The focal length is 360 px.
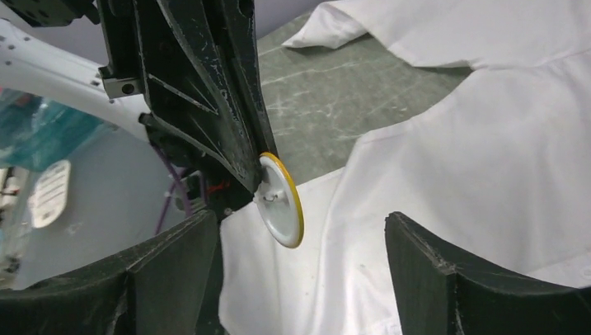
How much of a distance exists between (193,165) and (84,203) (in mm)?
337

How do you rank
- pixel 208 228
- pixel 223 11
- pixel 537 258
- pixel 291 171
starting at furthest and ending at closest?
1. pixel 291 171
2. pixel 537 258
3. pixel 223 11
4. pixel 208 228

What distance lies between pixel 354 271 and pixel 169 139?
0.833 feet

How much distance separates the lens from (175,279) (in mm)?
105

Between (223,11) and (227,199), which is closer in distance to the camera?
(223,11)

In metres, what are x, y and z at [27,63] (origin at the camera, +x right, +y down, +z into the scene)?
(-0.286, -0.111, 0.396)

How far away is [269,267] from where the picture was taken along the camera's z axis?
16.38 inches

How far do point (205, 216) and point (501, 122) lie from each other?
0.351 m

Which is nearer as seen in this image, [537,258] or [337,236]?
[537,258]

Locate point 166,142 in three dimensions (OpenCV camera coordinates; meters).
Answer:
(-0.149, -0.029, 0.421)

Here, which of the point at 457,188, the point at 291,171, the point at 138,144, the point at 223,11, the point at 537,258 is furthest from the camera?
the point at 138,144

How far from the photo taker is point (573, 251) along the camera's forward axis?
11.32 inches

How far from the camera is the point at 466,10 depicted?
0.475 metres

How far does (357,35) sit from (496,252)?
370mm

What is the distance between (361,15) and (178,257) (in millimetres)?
510

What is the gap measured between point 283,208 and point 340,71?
0.417 meters

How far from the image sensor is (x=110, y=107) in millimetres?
413

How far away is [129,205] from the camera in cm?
60.1

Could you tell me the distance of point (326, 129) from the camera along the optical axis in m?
0.490

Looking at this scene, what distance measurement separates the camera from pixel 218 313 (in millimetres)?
418

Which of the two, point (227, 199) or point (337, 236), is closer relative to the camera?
point (337, 236)

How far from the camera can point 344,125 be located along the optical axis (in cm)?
48.1

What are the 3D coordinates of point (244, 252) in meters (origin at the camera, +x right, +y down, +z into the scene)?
(-0.062, 0.103, 0.438)
